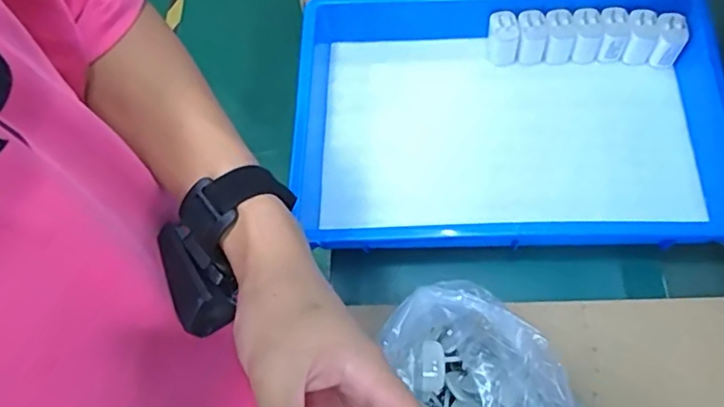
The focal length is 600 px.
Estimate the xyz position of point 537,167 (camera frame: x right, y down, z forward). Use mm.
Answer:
(195, -40, 654)

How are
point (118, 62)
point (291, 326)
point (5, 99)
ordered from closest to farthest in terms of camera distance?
point (5, 99) < point (291, 326) < point (118, 62)

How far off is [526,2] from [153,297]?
0.51 metres

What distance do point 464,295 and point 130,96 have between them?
284 mm

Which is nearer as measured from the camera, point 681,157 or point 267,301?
point 267,301

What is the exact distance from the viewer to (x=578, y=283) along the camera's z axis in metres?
0.60

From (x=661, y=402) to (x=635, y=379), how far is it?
1.12 inches

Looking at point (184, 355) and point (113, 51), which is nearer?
point (113, 51)

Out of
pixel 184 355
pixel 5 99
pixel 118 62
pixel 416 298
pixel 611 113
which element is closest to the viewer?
pixel 5 99

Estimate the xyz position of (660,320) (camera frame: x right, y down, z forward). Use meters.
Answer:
(0.292, 0.114, 0.574)

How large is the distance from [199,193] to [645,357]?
1.463 feet

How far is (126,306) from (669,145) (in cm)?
57.5

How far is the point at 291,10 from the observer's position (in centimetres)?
205.8

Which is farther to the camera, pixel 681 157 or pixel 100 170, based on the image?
pixel 681 157

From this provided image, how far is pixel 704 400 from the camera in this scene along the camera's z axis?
52.8cm

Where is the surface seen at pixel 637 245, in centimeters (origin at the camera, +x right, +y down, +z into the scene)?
(28.6, 4.4, 60.9)

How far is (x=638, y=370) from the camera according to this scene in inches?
21.95

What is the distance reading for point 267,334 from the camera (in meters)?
0.29

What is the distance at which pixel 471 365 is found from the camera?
0.50m

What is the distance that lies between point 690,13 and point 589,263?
30.5cm

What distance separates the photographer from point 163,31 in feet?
1.28

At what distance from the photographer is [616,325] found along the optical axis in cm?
57.8

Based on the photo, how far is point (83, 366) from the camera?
12.14 inches
